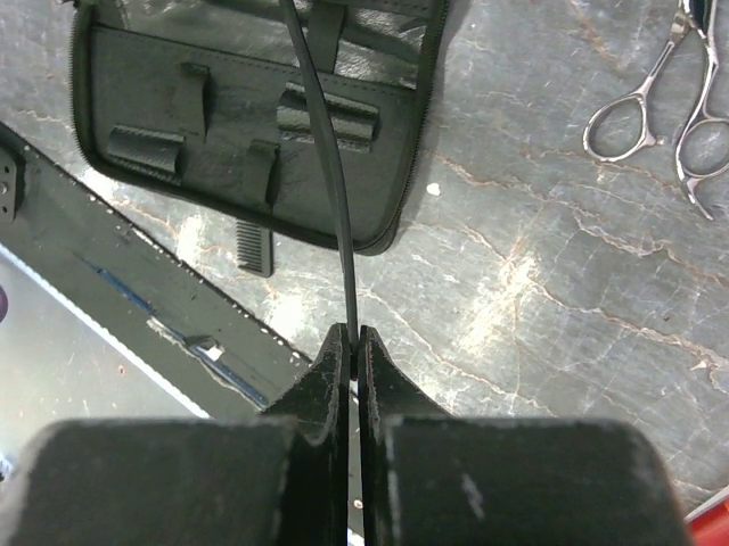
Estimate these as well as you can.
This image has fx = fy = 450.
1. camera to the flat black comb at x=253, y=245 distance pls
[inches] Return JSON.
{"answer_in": 11.8}
